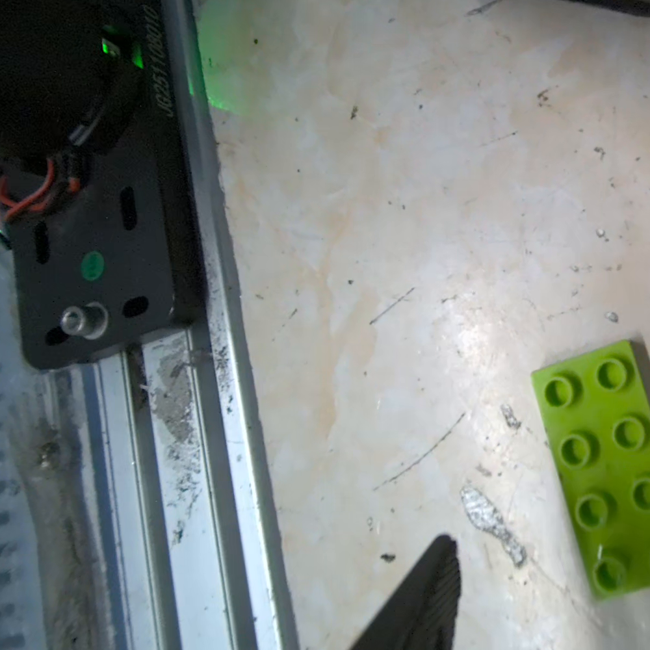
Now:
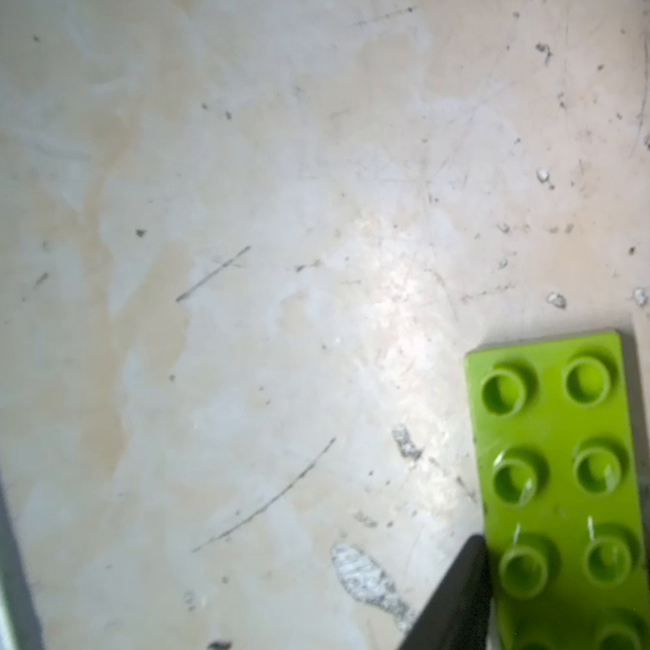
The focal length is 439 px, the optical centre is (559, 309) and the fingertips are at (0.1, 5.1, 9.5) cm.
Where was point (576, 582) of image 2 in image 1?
[628, 515]
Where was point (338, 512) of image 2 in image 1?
[465, 465]
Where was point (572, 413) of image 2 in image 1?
[606, 399]
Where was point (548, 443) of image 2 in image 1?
[595, 424]
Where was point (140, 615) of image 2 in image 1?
[340, 532]
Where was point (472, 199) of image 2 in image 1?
[554, 250]
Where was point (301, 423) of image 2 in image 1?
[443, 403]
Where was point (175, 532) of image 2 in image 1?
[363, 476]
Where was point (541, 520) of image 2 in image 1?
[598, 477]
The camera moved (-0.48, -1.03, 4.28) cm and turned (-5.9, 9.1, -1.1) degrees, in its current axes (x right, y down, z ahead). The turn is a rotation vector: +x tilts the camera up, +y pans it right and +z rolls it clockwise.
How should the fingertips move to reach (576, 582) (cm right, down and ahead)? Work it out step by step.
Match in image 1: (628, 515)
Lens distortion: small
Corrected for the turn = (628, 515) rotated by (5.9, -9.1, 1.1) degrees = (553, 461)
Shift in y = 461 - 582 = -121 px
Pixels from centre = 461 - 309 = 152 px
Depth = (focal length · move down - pixels from centre · move ahead) / shift = (439 · (-1.03) - 152 · 4.28) / (-121) = (-452.17 - 650.56) / (-121) = -1102.73 / (-121) = 9.1 cm
Right of the camera ≈ 0.3 cm
Down from the camera ≈ 5.3 cm
From the fingertips = (right, down, depth) - fingertips = (0.3, 5.3, 9.1) - (0.1, 5.1, 9.5) = (0.2, 0.2, -0.4) cm
Between the fingers? yes
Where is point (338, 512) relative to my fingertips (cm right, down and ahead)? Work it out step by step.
Match in image 1: (465, 465)
Lens distortion: small
Corrected for the turn = (465, 465) rotated by (5.9, -9.1, 1.1) degrees = (390, 419)
Shift in y = 419 - 512 = -93 px
Pixels from centre = 419 - 309 = 110 px
Depth = (focal length · move down - pixels from centre · move ahead) / shift = (439 · (-1.03) - 110 · 4.28) / (-93) = (-452.17 - 470.8) / (-93) = -922.97 / (-93) = 9.9 cm
Right of the camera ≈ -5.0 cm
Down from the camera ≈ 4.3 cm
From the fingertips = (right, down, depth) - fingertips = (-5.0, 4.3, 9.9) - (0.1, 5.1, 9.5) = (-5.1, -0.8, 0.4) cm
Between the fingers? no
